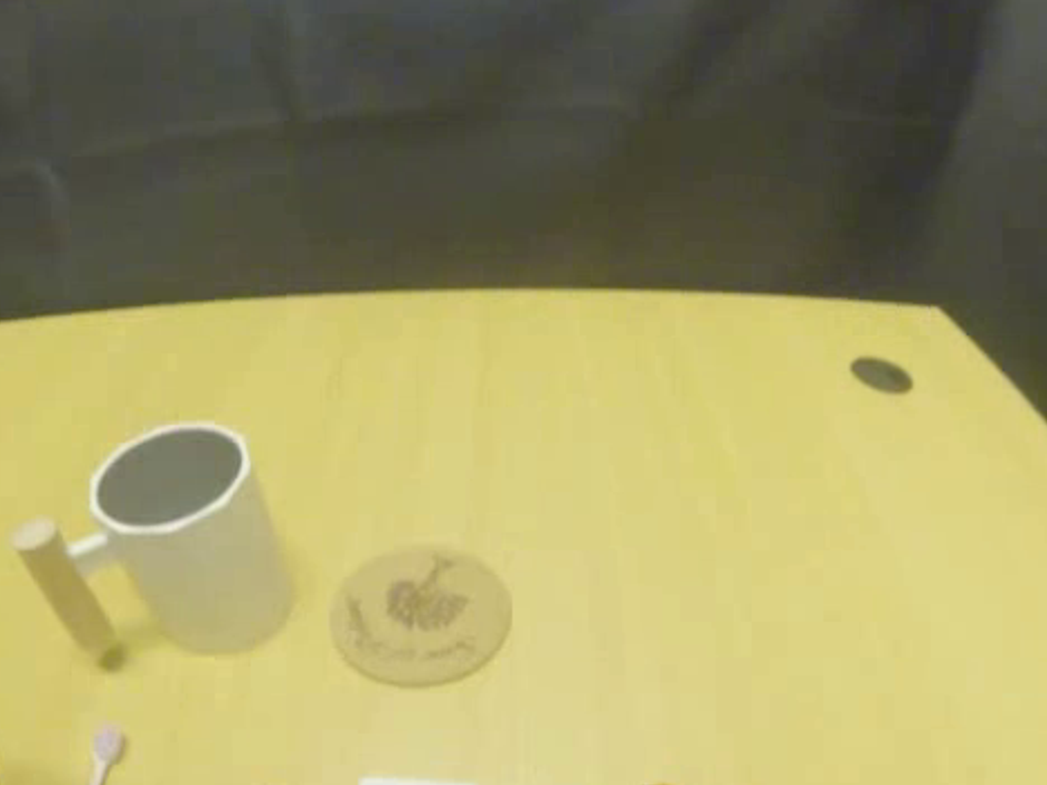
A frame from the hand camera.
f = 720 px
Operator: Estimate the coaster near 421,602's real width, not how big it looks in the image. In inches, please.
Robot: Something like 3.7 in.
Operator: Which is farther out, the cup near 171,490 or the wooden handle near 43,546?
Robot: The cup is the more distant one.
